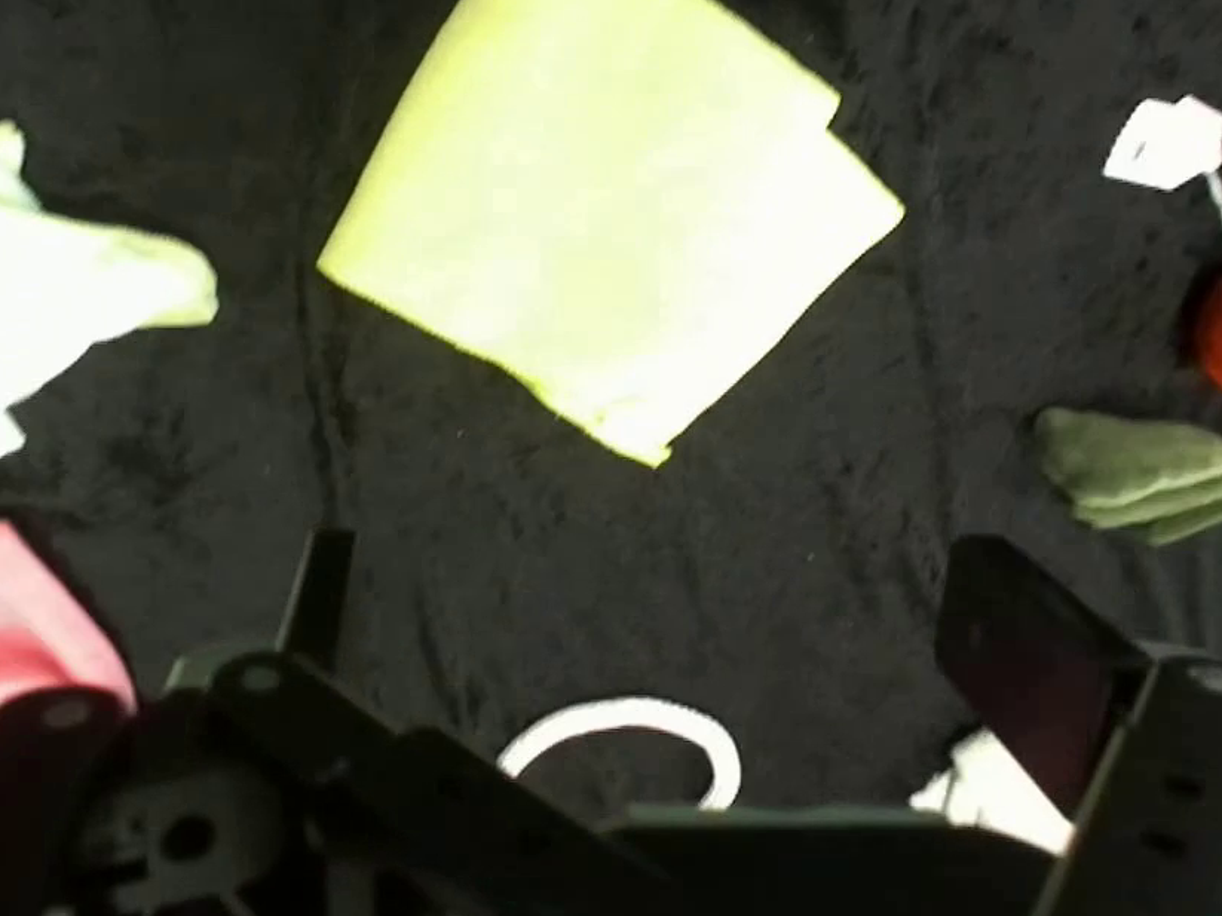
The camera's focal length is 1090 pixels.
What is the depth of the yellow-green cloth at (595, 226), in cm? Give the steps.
True size ≈ 16.1 cm
Edges: (500, 364), (740, 20)
Apparent size = √((740 - 500)² + (364 - 20)²) = 419 px
Depth = focal length × true size / apparent size = 1090 × 16.1 / 419 = 41.9 cm
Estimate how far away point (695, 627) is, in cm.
56.3
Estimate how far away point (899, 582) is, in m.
0.572
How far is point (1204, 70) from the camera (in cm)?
46.9
